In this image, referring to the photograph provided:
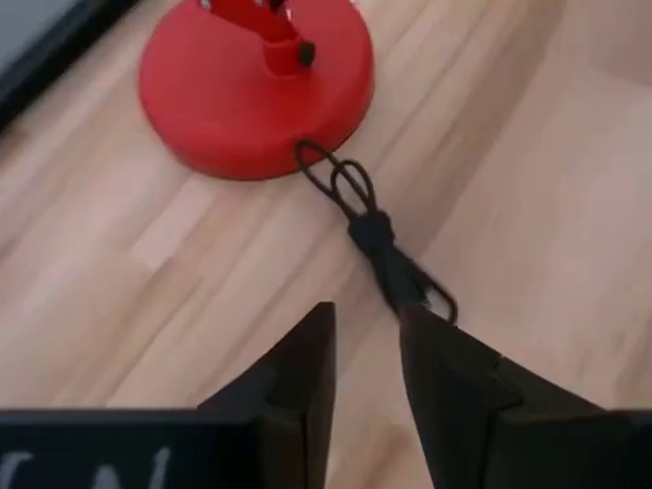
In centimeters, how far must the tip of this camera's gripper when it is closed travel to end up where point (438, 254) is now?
13.4

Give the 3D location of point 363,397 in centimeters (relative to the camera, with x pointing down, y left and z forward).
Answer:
(7.4, -1.8, 21.1)

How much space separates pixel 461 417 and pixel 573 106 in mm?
252

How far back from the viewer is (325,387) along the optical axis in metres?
0.078

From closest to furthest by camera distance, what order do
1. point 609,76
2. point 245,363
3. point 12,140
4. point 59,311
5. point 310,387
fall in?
1. point 310,387
2. point 245,363
3. point 59,311
4. point 609,76
5. point 12,140

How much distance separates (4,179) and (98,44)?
4.55 inches

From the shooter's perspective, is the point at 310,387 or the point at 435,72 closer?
the point at 310,387

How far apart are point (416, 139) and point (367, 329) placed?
117 millimetres

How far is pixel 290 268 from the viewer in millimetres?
239

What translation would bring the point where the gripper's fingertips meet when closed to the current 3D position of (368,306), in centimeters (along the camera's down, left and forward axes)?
(1.2, -1.1, 11.8)

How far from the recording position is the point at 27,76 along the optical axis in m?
0.292

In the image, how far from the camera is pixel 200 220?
0.255m

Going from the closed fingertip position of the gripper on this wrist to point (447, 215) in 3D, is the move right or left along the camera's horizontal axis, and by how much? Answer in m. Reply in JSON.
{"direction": "right", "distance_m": 0.055}

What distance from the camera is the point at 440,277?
0.750 feet

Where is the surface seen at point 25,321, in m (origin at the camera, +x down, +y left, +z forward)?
(0.043, 0.167, 0.243)

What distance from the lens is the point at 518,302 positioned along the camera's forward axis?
0.220 meters

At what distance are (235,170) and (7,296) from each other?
0.488 ft

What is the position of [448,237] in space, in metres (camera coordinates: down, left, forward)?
(-0.004, -0.066, 0.236)

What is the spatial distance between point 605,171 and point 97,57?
0.336 meters

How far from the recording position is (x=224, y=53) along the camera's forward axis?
0.862 ft

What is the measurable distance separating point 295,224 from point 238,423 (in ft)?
0.704

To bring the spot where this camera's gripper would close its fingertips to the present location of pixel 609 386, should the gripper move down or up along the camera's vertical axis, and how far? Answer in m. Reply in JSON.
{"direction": "down", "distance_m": 0.046}

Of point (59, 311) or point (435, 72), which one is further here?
point (435, 72)

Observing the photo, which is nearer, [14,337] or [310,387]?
[310,387]

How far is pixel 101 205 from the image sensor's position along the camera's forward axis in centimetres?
26.6

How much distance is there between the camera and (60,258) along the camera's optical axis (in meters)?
0.255

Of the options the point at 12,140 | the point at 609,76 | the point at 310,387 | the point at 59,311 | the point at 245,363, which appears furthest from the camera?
the point at 12,140
